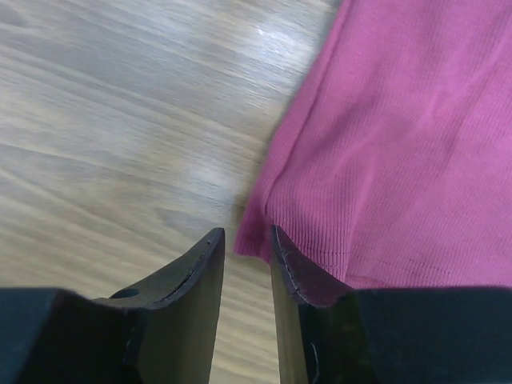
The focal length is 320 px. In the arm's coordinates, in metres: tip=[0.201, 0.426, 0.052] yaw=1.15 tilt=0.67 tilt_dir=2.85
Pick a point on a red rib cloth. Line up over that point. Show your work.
Red rib cloth: at (386, 176)
Spot straight below the gripper: (250, 225)
Error right in the image ≈ 0.066 m
Error up in the image ≈ 0.025 m
Image right, in the arm's axes = (cos(yaw), sin(yaw)) = (cos(1.15), sin(1.15)) = (0.408, 0.913)
Image up, in the arm's axes = (-sin(yaw), cos(yaw)) = (-0.913, 0.408)
Move = error right × image right + error up × image up = 0.066 × (0.408, 0.913) + 0.025 × (-0.913, 0.408) = (0.004, 0.070) m
New position = tip + move = (0.201, 0.426) + (0.004, 0.070) = (0.205, 0.496) m
Distance to move = √(0.004² + 0.070²) = 0.070 m
Lined up before the move (within 0.02 m)? 0.070 ≥ 0.02, so no
